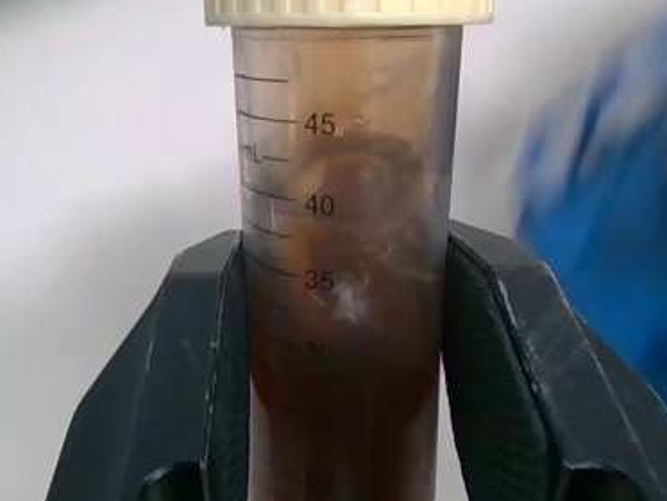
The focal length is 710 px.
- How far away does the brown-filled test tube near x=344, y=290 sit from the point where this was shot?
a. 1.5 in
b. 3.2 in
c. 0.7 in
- b
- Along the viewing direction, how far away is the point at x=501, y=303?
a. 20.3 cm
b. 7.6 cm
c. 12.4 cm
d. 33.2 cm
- b
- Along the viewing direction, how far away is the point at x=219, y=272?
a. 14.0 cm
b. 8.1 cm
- b
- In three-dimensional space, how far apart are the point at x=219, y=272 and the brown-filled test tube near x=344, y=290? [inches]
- 0.6 in
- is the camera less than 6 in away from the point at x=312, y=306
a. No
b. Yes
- b
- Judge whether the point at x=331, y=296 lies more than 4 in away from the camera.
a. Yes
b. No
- b
